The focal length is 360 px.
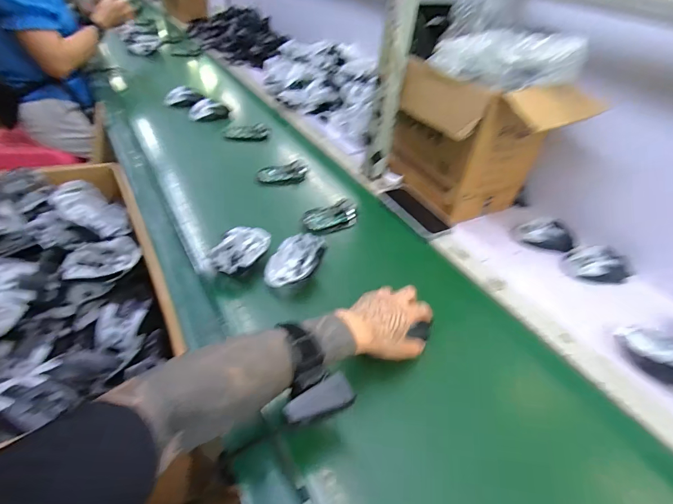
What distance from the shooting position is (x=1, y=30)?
0.953 m

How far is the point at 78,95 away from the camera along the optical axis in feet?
3.905

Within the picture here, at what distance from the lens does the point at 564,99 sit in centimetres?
59.6

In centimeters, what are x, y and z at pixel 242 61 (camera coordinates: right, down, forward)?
(-36.6, -74.3, 141.2)

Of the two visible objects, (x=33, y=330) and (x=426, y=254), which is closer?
(x=33, y=330)

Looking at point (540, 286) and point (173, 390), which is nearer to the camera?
point (173, 390)

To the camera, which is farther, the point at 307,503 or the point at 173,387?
the point at 307,503

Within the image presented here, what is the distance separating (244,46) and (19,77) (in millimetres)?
768

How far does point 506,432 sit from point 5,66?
1594mm

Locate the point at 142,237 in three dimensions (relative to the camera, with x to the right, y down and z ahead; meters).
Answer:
(-0.298, -0.023, 0.558)

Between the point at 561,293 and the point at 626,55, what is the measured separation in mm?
406

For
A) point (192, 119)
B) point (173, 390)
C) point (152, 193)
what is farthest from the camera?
point (192, 119)

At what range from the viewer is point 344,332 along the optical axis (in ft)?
1.305

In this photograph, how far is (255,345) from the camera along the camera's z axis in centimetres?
32.9

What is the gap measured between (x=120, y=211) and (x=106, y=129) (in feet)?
1.232

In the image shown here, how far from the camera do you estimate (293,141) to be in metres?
0.956

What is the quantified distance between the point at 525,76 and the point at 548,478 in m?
0.625

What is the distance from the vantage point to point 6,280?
18.54 inches

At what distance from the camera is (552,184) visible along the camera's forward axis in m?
0.760

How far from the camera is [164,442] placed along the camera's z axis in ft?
0.855

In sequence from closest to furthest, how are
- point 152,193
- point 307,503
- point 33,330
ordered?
1. point 307,503
2. point 33,330
3. point 152,193

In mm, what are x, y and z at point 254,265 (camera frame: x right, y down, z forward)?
(-135, 23, 602)

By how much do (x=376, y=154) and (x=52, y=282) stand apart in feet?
2.006
